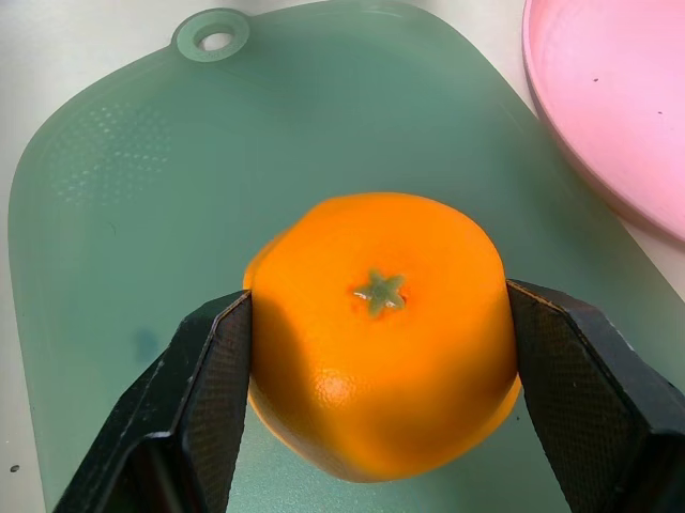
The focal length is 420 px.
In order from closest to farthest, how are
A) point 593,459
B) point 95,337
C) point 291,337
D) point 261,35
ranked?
1. point 593,459
2. point 291,337
3. point 95,337
4. point 261,35

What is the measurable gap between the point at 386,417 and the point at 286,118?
0.453 feet

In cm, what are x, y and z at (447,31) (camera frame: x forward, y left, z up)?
(19.2, -5.1, 10.3)

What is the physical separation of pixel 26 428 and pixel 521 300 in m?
0.165

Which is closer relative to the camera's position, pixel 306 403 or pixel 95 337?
pixel 306 403

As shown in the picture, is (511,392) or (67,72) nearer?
(511,392)

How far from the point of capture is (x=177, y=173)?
0.573 ft

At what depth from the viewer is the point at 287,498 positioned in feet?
0.375

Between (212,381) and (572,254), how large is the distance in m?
0.139

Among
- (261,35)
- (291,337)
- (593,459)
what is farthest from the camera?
(261,35)

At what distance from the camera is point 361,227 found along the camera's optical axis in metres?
0.092

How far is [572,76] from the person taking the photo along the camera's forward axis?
0.179m

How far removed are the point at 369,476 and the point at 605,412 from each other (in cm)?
4.4

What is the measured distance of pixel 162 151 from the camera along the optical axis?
7.03 inches

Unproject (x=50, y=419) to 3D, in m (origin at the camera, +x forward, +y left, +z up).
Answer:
(0.145, 0.099, -0.057)

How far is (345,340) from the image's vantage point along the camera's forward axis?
0.082 metres

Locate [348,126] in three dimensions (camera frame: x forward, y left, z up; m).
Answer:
(0.177, -0.005, 0.054)

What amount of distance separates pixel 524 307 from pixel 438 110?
0.385 feet

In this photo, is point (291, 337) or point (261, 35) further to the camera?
point (261, 35)

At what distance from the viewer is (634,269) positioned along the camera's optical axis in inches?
5.99

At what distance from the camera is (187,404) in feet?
0.198

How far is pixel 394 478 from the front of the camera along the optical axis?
0.275 feet

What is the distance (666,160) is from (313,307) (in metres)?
0.161
